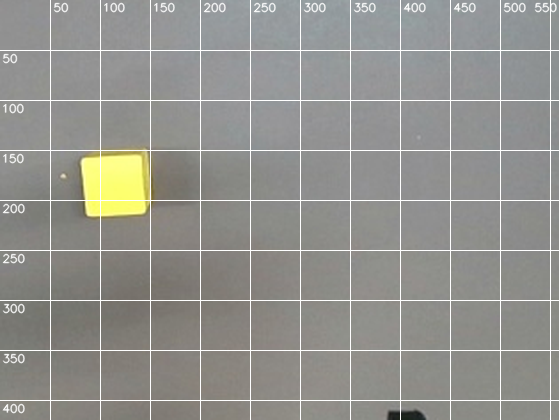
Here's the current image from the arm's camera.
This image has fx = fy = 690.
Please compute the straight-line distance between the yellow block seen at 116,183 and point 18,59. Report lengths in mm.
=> 144
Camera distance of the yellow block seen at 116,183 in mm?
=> 544
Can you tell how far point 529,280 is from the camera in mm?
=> 629
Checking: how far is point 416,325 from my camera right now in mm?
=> 635
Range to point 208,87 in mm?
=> 580
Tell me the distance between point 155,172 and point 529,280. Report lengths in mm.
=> 345
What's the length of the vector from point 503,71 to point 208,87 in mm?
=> 249
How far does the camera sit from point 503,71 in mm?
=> 586
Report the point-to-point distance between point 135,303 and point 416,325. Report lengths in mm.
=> 254
